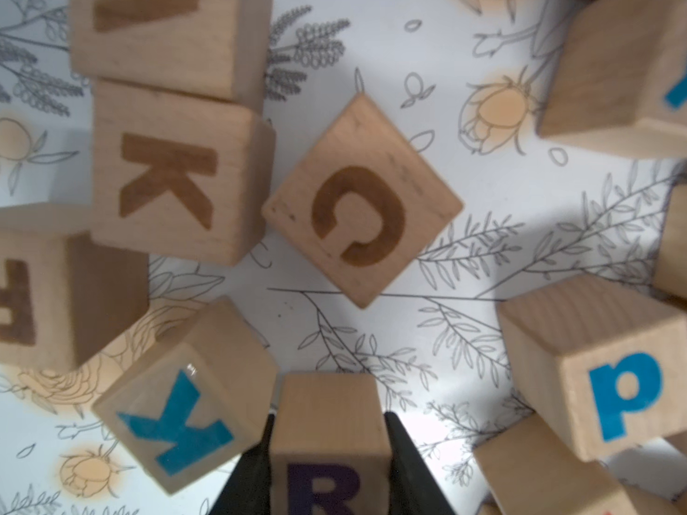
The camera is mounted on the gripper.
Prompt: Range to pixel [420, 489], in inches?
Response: 2.6in

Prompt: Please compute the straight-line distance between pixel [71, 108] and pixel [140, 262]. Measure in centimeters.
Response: 4.4cm

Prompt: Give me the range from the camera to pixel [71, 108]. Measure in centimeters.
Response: 8.1cm

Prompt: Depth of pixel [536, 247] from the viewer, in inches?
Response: 3.9in

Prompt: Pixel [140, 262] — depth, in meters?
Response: 0.087m

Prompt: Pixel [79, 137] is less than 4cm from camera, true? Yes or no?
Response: no

